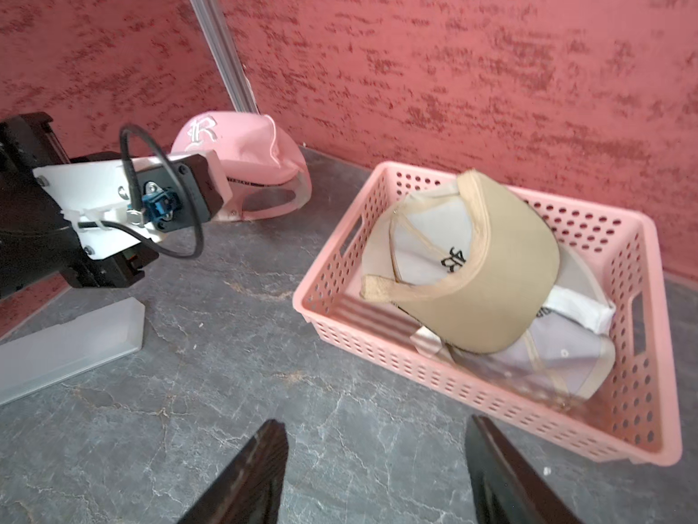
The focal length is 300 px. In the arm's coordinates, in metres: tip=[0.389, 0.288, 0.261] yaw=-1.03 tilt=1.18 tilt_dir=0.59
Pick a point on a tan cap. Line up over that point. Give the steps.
Tan cap: at (497, 275)
Spot straight below the gripper: (402, 506)
Error right in the image ≈ 0.125 m
Error up in the image ≈ 0.201 m
Image right, in the arm's axes = (cos(yaw), sin(yaw)) = (cos(-1.03), sin(-1.03)) = (0.515, -0.857)
Image up, in the arm's axes = (-sin(yaw), cos(yaw)) = (0.857, 0.515)
Move = error right · image right + error up · image up = 0.125 · (0.515, -0.857) + 0.201 · (0.857, 0.515) = (0.237, -0.004) m
Target = tip + move = (0.389, 0.288) + (0.237, -0.004) = (0.626, 0.284) m
Distance to move = √(0.237² + (-0.004)²) = 0.237 m
Lined up before moving (within 0.02 m)? 0.237 ≥ 0.02, so no
